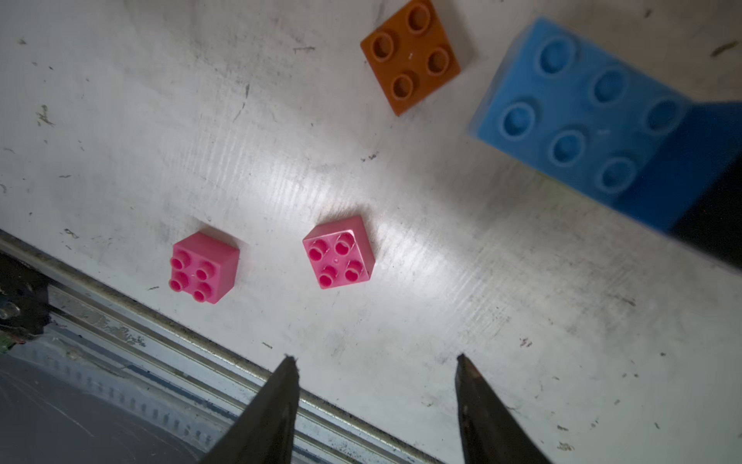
Image vertical correction to aim the gripper at the orange brick at x=408, y=50: up
the orange brick at x=408, y=50 axial distance ahead of gripper: 6.9 centimetres
distance, fingertips to the pink brick at x=205, y=260: 13.1 centimetres
